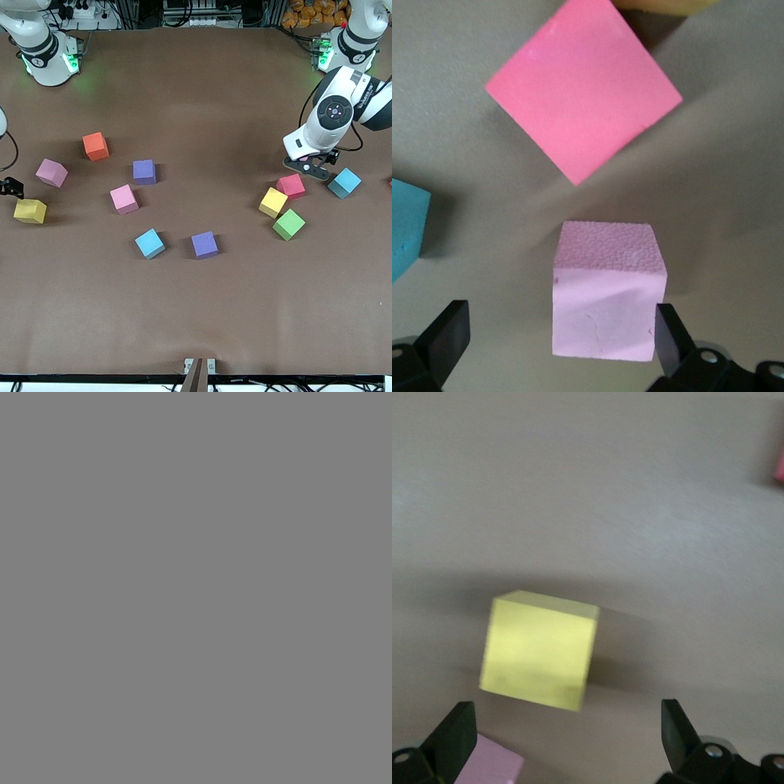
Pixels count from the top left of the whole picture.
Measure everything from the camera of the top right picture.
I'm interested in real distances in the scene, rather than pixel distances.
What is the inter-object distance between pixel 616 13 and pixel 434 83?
0.124 meters

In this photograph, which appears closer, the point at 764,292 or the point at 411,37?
the point at 411,37

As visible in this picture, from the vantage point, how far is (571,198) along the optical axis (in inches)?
8.39

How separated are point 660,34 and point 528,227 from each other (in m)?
0.145

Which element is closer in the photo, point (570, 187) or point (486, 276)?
point (570, 187)

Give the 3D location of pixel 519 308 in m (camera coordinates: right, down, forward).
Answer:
(-0.055, 0.089, 0.248)

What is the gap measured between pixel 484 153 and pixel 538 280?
103 mm

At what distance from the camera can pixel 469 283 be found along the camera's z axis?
24.1 cm

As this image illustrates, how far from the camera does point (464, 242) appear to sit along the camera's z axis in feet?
0.745

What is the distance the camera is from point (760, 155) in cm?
19.8

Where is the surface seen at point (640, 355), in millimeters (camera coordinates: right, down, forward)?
(31, 94, 185)

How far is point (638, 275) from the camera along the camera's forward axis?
165 mm

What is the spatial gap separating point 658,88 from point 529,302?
188 millimetres

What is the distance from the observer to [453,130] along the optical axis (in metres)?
0.197

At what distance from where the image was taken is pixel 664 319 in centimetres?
13.4

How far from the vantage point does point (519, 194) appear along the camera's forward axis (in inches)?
8.36

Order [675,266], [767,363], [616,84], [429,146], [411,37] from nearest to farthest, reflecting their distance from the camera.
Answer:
[767,363] → [616,84] → [411,37] → [429,146] → [675,266]

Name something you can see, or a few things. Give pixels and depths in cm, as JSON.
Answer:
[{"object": "pale pink block", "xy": [605, 303], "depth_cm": 17.2}]
